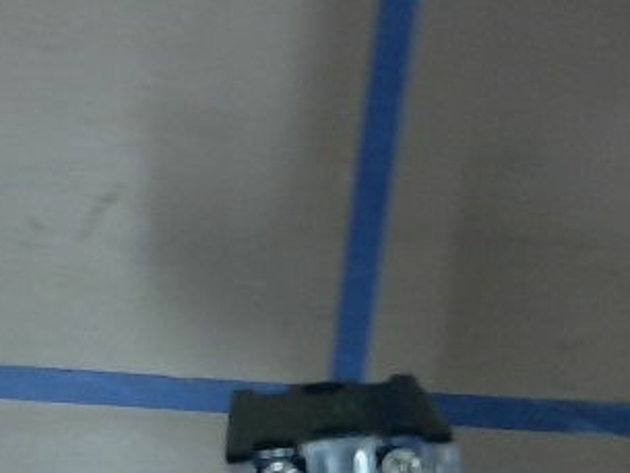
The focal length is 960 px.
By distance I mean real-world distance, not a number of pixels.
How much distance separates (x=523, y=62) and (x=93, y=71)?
0.110 metres

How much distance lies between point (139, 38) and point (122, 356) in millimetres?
84

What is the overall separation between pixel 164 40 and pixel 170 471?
0.118 meters

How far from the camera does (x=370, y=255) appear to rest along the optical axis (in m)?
0.260

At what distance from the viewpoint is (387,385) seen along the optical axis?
15.5 centimetres

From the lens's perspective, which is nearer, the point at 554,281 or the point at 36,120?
the point at 36,120

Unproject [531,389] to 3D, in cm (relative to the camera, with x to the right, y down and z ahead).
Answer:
(6.1, 4.3, 27.1)

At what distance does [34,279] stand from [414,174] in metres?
0.105

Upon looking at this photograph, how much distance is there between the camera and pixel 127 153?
249 millimetres

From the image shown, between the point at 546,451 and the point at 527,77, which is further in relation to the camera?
the point at 546,451

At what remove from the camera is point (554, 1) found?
251mm

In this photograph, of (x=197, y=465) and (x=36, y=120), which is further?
(x=197, y=465)

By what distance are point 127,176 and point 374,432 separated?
0.139 metres

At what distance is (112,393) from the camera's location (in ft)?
0.856

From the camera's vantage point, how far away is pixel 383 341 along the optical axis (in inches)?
10.43

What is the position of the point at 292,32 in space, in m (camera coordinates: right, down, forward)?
(-0.006, -0.051, 0.247)

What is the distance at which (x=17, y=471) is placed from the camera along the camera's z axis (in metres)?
0.263

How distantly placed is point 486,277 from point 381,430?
0.138 metres

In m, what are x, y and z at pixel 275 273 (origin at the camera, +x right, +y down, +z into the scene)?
(-0.011, 0.010, 0.259)

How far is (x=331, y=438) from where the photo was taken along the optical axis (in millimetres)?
130

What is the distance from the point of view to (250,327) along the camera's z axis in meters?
0.261
